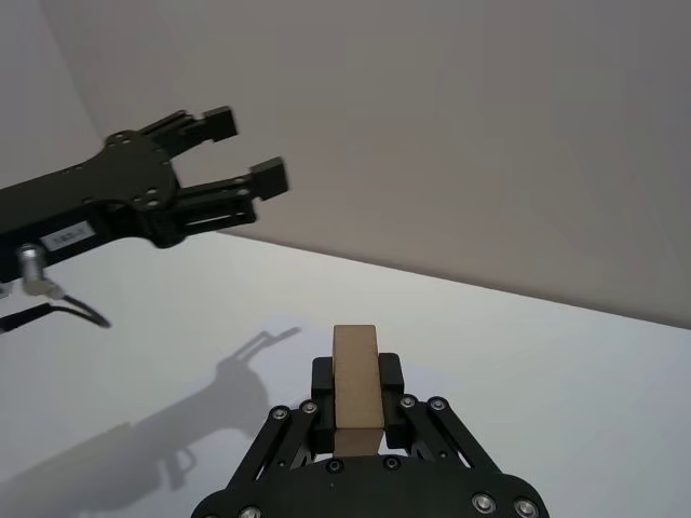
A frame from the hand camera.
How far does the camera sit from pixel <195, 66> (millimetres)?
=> Maybe 491 millimetres.
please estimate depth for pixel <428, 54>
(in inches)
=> Around 13.9 inches.
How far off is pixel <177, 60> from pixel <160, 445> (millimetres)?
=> It comes to 422 millimetres.
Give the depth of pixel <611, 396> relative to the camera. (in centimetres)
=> The camera is 32.2 centimetres from pixel <611, 396>.
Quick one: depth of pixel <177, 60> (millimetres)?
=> That's 502 millimetres.
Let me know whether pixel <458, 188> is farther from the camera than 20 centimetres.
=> yes
